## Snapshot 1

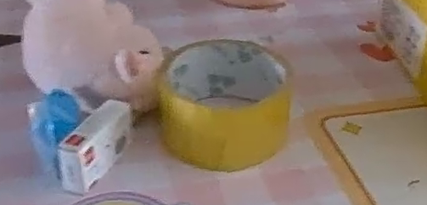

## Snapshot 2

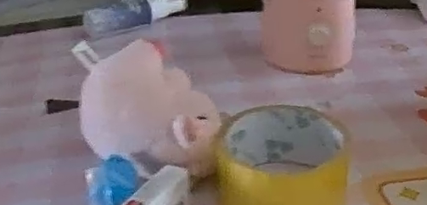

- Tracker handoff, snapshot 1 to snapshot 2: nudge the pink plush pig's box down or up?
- Down
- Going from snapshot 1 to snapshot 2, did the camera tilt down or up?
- Up
